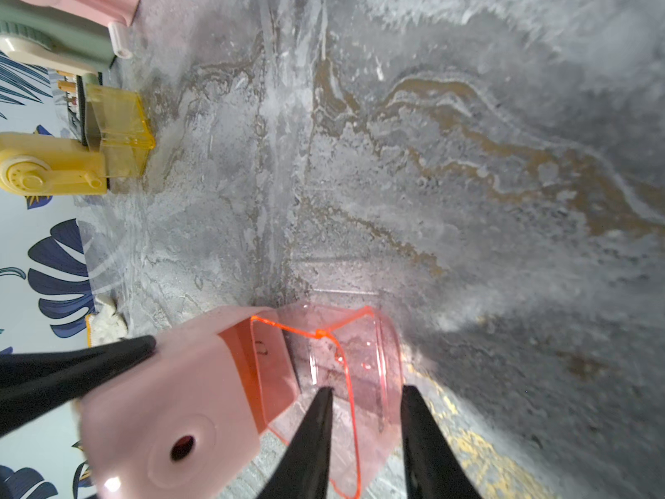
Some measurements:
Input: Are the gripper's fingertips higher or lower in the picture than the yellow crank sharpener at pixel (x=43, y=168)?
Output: Lower.
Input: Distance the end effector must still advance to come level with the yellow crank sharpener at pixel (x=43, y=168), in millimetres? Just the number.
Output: 214
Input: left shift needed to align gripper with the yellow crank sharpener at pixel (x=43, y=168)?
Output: Yes.
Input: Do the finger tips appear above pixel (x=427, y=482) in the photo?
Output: Yes.
